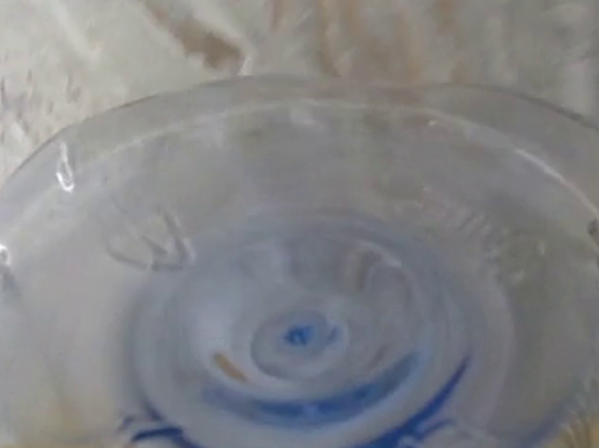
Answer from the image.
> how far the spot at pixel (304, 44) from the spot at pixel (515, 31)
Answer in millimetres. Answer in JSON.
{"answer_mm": 39}
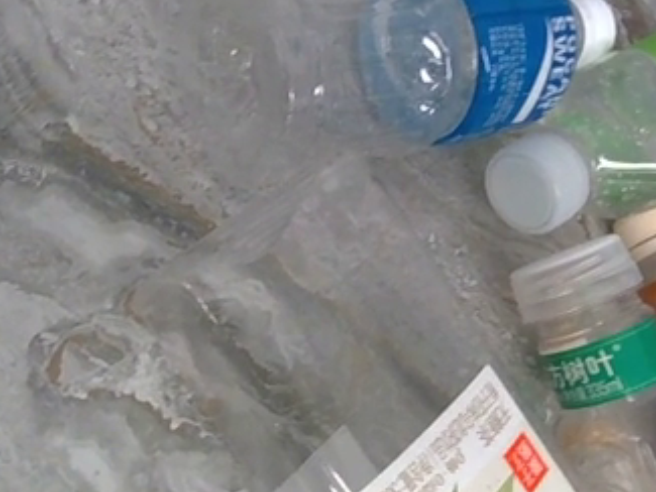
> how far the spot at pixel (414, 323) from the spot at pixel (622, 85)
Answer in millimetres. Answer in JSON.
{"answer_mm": 108}
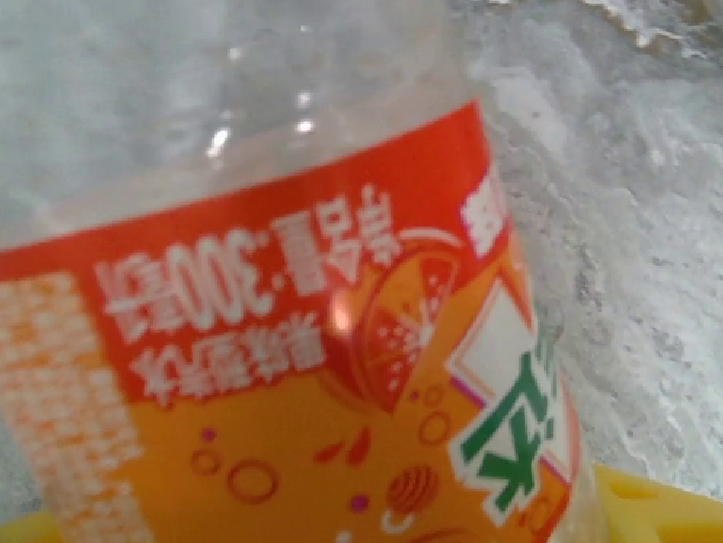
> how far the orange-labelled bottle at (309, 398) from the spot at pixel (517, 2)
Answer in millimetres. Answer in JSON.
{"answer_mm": 80}
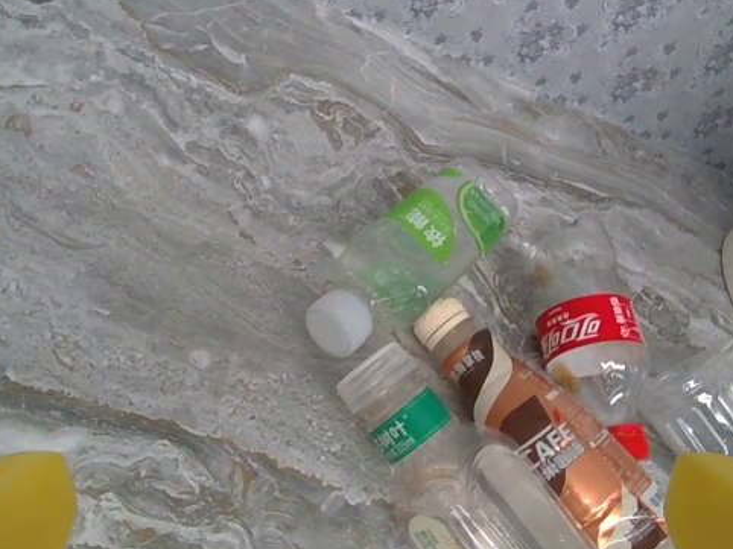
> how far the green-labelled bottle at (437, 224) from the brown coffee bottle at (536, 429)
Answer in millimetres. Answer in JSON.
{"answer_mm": 121}
